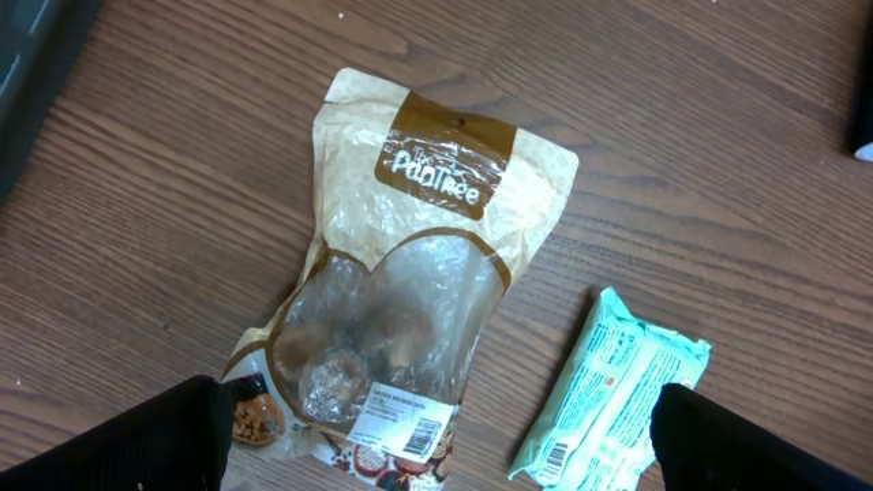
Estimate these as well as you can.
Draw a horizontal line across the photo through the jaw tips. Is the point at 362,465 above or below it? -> In the photo, the point at 362,465 is below the jaw tips.
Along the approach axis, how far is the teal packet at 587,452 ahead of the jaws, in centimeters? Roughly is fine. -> 11 cm ahead.
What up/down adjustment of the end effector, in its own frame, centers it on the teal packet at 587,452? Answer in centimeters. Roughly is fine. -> The gripper's vertical error to the teal packet at 587,452, expressed in its own frame, is 15 cm down.
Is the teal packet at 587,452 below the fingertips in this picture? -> Yes.
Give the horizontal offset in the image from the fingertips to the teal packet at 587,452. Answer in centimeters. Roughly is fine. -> 9 cm to the right to line up with the teal packet at 587,452.
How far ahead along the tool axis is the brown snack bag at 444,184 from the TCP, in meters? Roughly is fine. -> About 0.17 m, forward only.
